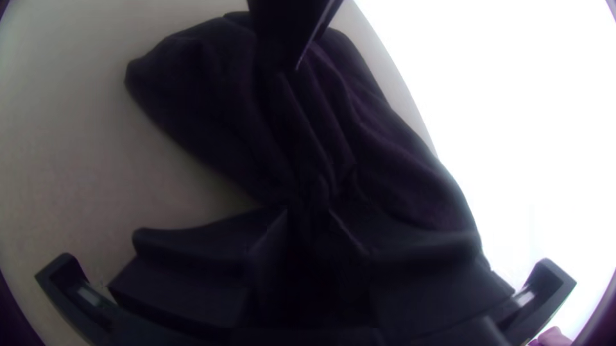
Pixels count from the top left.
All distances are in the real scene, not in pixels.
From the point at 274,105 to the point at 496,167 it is 40.8 centimeters.
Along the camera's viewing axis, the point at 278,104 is 10.8 centimeters out.
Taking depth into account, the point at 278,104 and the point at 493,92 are 38.9 centimeters apart.
